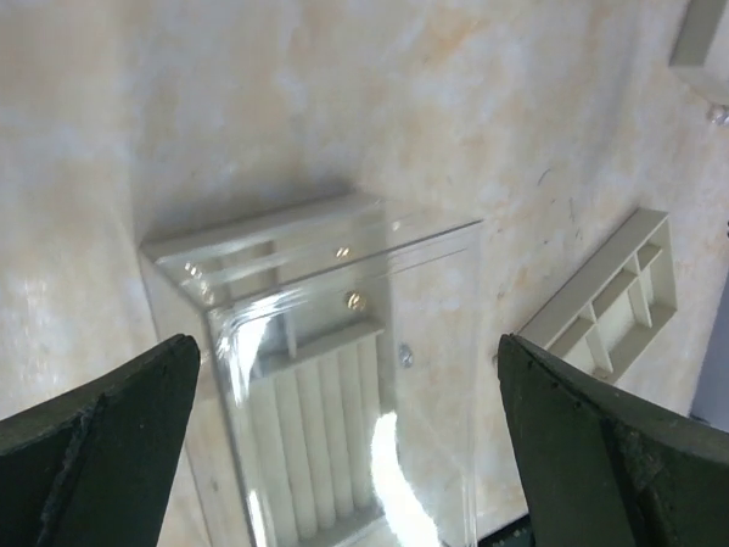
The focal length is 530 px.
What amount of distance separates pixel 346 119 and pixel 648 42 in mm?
316

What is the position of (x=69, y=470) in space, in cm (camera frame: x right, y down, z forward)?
(-4.5, 3.0, 7.8)

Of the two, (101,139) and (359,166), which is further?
(359,166)

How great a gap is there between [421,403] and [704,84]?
40.5 cm

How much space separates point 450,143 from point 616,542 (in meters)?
0.31

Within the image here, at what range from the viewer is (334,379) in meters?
0.36

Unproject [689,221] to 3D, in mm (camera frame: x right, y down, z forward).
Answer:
(364, -59, 598)

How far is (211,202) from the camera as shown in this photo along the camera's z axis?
27.5cm

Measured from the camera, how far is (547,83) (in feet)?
1.32

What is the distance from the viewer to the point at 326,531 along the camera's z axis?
396mm

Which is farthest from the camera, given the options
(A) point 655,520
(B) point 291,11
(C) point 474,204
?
(C) point 474,204

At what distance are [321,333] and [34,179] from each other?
0.18m

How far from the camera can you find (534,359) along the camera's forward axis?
0.402ft

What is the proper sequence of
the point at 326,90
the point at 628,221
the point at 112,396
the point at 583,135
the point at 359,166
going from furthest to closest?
the point at 628,221 → the point at 583,135 → the point at 359,166 → the point at 326,90 → the point at 112,396

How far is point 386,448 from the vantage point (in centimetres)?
40.9

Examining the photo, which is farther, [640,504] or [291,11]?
[291,11]

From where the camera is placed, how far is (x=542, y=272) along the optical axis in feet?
1.52

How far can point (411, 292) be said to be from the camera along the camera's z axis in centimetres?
37.8

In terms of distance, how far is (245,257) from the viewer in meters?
0.29

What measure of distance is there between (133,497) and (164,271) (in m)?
0.18

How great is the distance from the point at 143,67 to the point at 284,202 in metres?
0.10

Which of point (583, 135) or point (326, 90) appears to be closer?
point (326, 90)

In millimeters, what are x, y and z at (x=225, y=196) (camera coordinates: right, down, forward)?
(-74, -41, 279)
